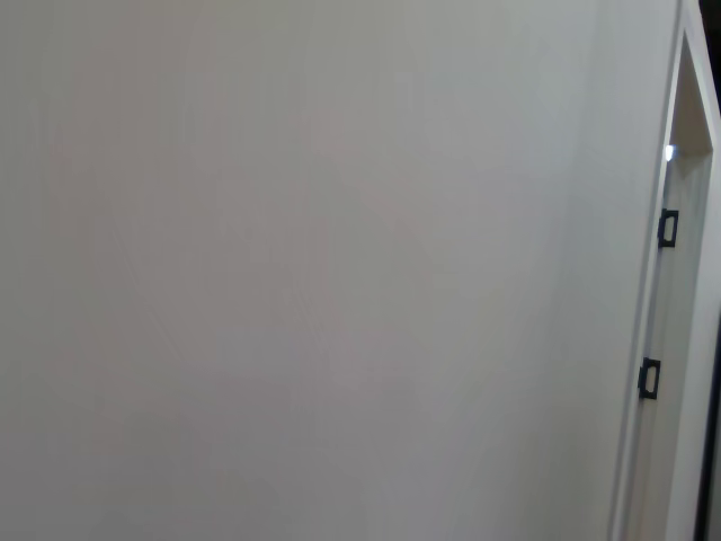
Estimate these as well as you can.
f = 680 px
The point at [473, 65] and the point at [358, 62]: which one is nearer to the camera? -> point at [358, 62]
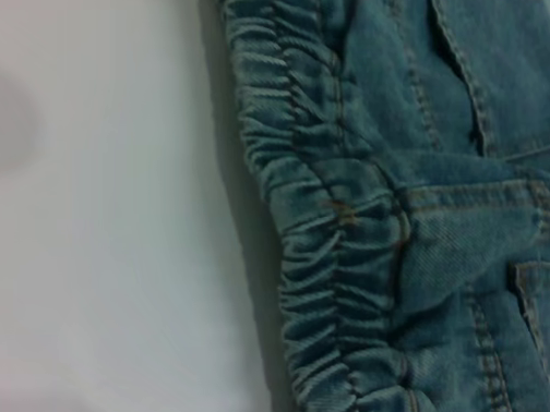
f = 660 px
The point at [222, 72] and the point at [201, 359]: which one is nearer to the camera? -> point at [201, 359]
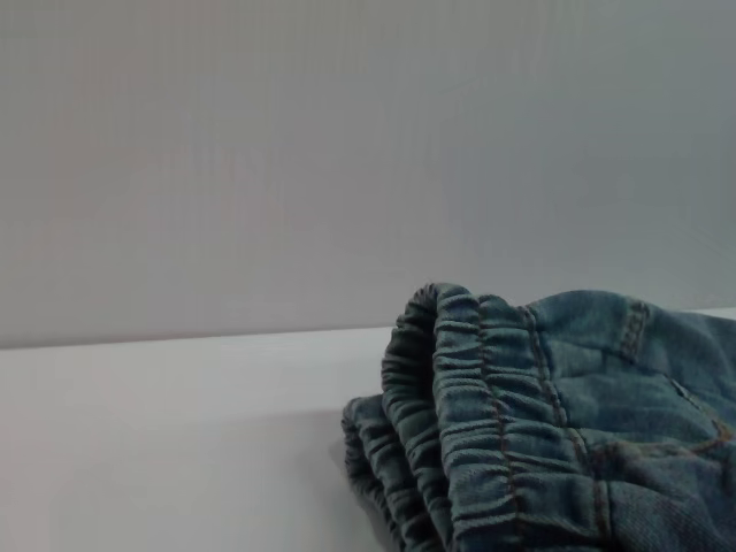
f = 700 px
The point at [148, 31] and the point at [132, 299]: which one is nearer to the camera? -> point at [148, 31]
